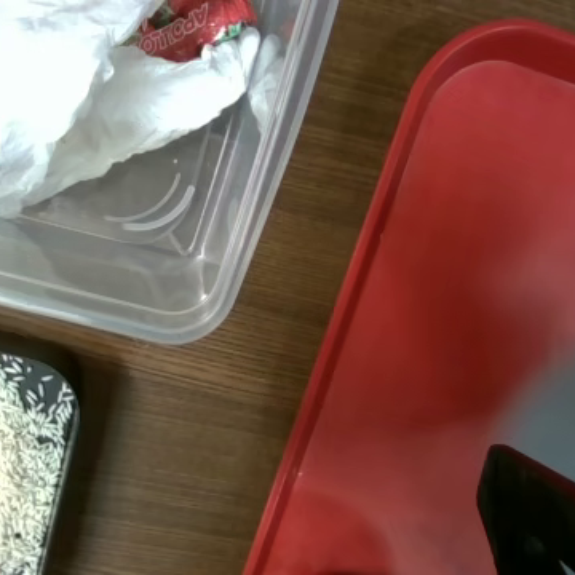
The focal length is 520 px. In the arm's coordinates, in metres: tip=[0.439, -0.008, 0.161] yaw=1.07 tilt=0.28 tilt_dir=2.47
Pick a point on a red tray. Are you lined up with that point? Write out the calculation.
Red tray: at (553, 237)
Spot straight below the gripper: (214, 298)
Error right in the image: about 0.172 m
Error up in the image: about 0.033 m
Image right, in the arm's axes = (cos(yaw), sin(yaw)) = (cos(1.07), sin(1.07)) = (0.480, 0.877)
Image up, in the arm's axes = (-sin(yaw), cos(yaw)) = (-0.877, 0.480)
Move = error right * image right + error up * image up = 0.172 * (0.480, 0.877) + 0.033 * (-0.877, 0.480) = (0.054, 0.167) m
New position = tip + move = (0.439, -0.008) + (0.054, 0.167) = (0.493, 0.159) m
Length of the move = sqrt(0.054^2 + 0.167^2) = 0.176 m
Lined up (within 0.02 m)? 0.176 >= 0.02, so no
